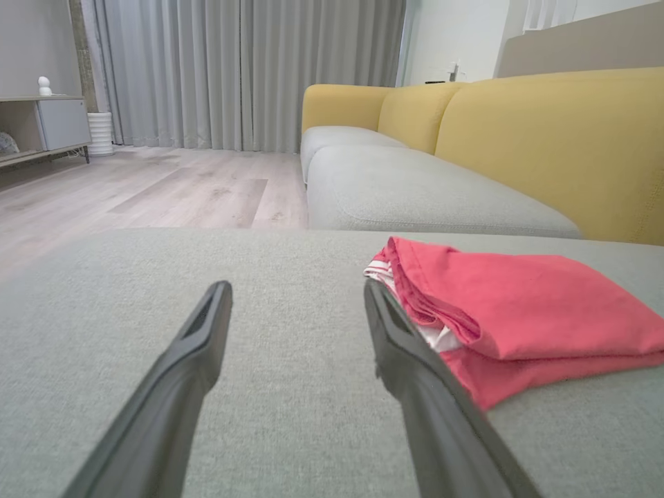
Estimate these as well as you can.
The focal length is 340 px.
In this image, the depth of the garment at (517, 312) is roughly 27 cm.
A straight line from the garment at (517, 312) to the surface at (271, 331) would be 19 cm long.
From the lens, the surface at (530, 117) is about 105 cm away.
The actual distance between the surface at (4, 469) and the surface at (530, 117) is close to 127 cm.
The camera's distance to the surface at (473, 387) comes out to 22 cm.
